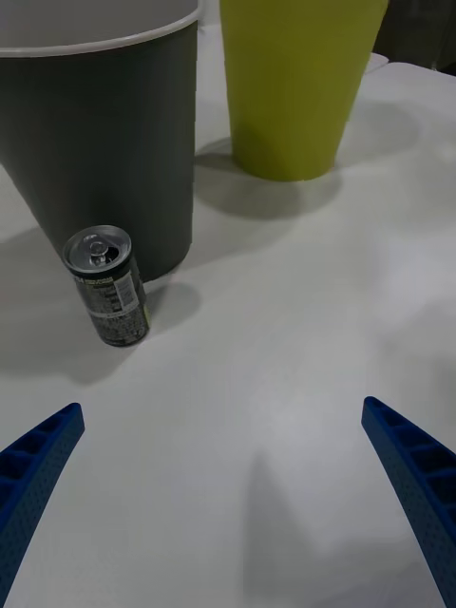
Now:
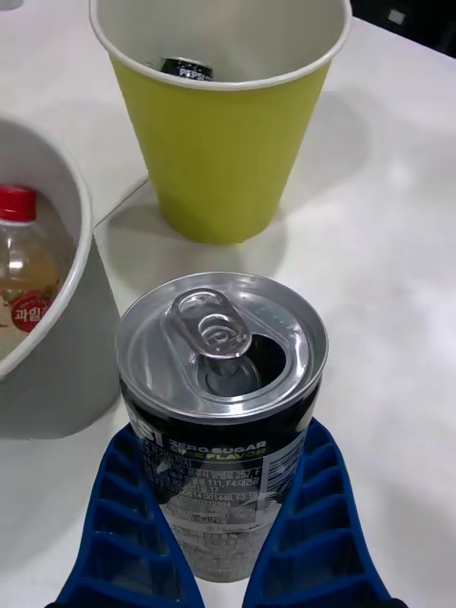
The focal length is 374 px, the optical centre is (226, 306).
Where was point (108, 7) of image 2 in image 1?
out of view
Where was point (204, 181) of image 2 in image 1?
[277, 95]
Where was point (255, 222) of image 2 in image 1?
[314, 158]
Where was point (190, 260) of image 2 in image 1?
[254, 189]
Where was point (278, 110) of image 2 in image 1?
[344, 13]
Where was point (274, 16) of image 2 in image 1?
out of view
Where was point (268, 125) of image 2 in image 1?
[334, 29]
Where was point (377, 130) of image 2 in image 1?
[427, 125]
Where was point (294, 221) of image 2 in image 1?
[348, 173]
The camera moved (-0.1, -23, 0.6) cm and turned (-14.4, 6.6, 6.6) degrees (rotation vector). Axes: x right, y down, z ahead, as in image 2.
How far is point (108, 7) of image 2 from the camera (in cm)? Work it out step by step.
Match in image 1: out of view, so can't triangulate
Estimated depth: about 30.9 cm
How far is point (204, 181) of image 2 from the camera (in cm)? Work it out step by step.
Match in image 1: (277, 95)
Lens distortion: small
Without the rotation = (277, 95) rotated by (14.4, -6.6, -6.6) degrees = (204, -54)
Disparity in y = -54 - 181 = -235 px
Pixels from centre = -54 - 306 = -360 px
Depth = (focal length * move down - pixels from centre * move ahead) / disparity = (374 * (-23) - (-360) * 0.6) / (-235) = (-8602 - (-216)) / (-235) = -8386 / (-235) = 35.7 cm
